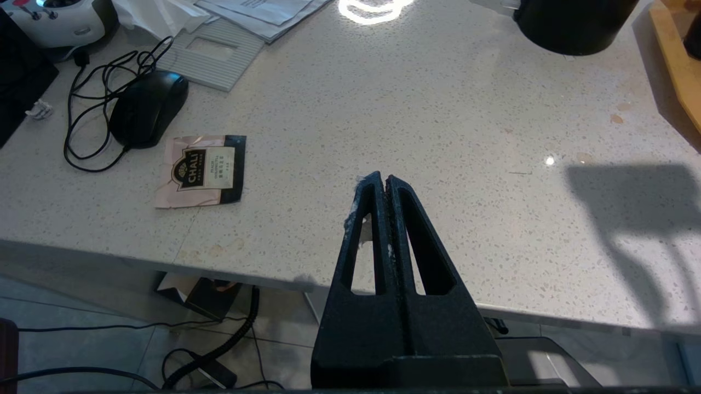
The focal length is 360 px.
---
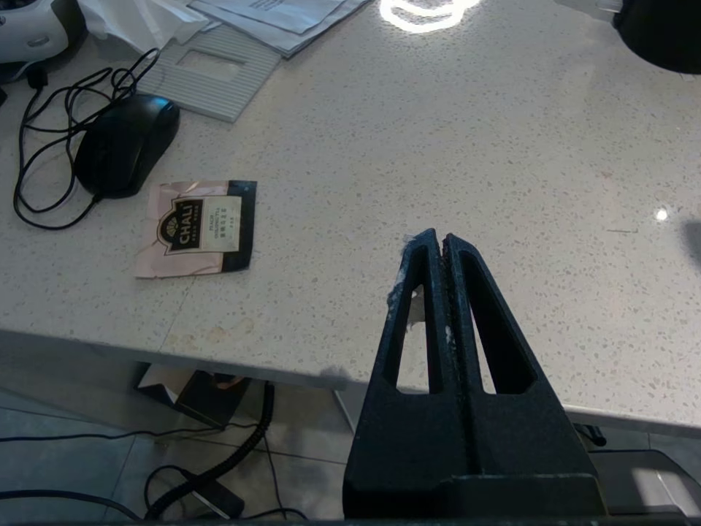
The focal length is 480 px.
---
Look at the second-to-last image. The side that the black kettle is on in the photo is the right.
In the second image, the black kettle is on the right.
